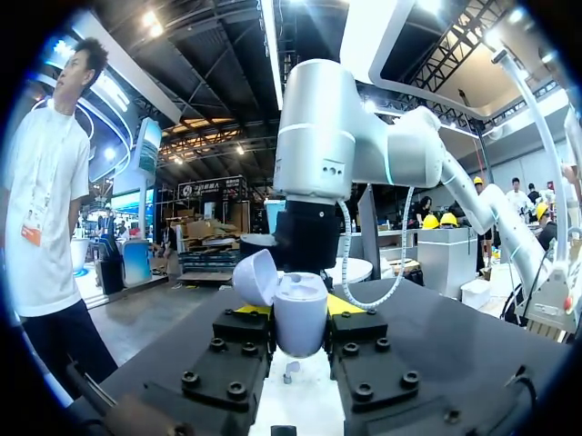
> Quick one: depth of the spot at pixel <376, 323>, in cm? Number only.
7.0
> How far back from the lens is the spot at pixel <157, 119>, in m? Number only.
2.607
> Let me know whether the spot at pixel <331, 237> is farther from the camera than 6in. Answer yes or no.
yes
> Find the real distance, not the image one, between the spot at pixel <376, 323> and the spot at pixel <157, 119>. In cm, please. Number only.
435.5
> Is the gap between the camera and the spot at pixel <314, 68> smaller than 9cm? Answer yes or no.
no
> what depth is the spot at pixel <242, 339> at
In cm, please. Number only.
6.8
